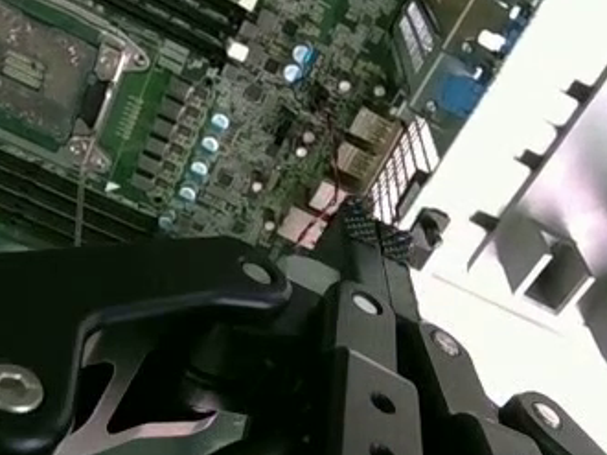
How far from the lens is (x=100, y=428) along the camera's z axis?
95mm

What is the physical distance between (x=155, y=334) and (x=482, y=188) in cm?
12.9

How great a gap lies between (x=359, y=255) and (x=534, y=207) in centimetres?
26.6

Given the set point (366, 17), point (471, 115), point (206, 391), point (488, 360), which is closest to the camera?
point (206, 391)

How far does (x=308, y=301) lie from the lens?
12.1 cm

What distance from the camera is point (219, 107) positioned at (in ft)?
1.148

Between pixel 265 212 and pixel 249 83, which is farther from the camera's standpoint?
pixel 265 212

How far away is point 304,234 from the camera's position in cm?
34.5

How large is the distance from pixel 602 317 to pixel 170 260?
0.352 meters

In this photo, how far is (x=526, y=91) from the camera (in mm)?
192

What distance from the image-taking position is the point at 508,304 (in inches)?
16.41

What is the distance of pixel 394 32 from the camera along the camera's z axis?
12.87 inches

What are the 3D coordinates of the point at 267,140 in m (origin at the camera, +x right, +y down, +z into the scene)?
(-0.017, -0.041, 0.358)

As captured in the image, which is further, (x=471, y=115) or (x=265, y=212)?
(x=265, y=212)

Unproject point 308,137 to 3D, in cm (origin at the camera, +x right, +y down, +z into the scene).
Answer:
(0.2, -4.1, 34.4)

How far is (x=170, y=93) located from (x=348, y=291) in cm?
24.5

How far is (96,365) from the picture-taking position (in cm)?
9.5

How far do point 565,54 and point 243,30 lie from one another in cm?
16.4

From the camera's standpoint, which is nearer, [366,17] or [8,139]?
[366,17]

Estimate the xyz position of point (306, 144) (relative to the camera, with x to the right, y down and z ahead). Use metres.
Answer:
(0.001, -0.039, 0.353)

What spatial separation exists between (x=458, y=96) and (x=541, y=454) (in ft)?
0.466

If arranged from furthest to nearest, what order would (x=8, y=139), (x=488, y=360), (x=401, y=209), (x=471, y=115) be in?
1. (x=488, y=360)
2. (x=8, y=139)
3. (x=401, y=209)
4. (x=471, y=115)

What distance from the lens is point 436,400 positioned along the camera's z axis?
0.106m
